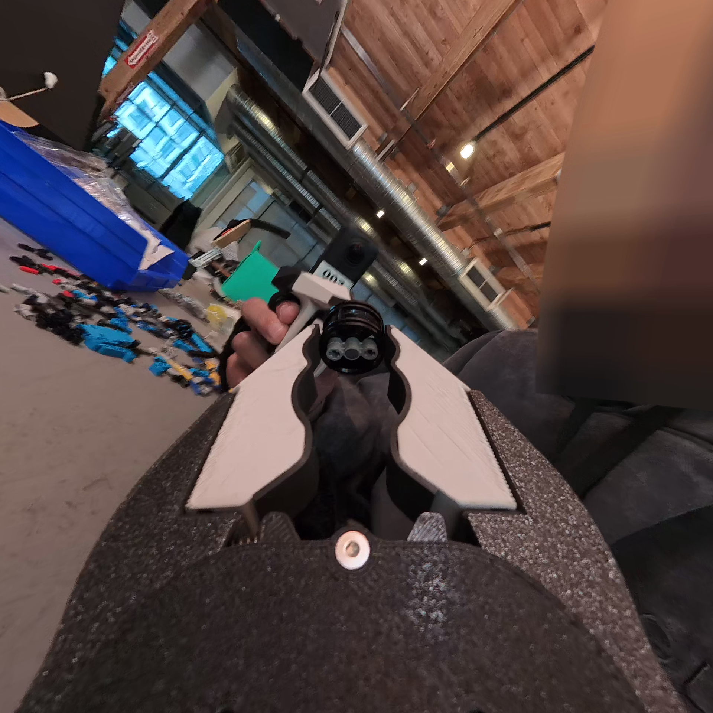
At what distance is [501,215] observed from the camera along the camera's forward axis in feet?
12.301

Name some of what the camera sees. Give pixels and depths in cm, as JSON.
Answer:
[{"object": "blue bin", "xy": [69, 227], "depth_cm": 42.6}]

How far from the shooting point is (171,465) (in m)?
0.070

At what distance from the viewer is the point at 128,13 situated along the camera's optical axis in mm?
3951

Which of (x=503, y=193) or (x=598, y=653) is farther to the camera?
(x=503, y=193)

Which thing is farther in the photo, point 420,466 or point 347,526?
point 347,526

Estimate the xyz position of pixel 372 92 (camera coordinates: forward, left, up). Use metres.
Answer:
(3.555, -0.188, 3.140)

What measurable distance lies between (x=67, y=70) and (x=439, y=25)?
3.346 m

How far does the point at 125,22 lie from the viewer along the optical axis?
13.072 ft

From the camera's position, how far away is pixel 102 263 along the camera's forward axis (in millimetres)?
444

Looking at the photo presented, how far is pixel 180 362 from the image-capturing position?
0.422 m

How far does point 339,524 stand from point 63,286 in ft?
1.398

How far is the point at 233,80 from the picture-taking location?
455.5 centimetres

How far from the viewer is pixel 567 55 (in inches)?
82.26

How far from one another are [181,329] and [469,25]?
110.58 inches

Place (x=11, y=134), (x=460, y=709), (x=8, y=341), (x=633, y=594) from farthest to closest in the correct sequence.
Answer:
(x=11, y=134), (x=8, y=341), (x=633, y=594), (x=460, y=709)

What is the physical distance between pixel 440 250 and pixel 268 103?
3771 millimetres

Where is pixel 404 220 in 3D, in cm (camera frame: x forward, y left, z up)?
(380.7, -60.7, 172.7)
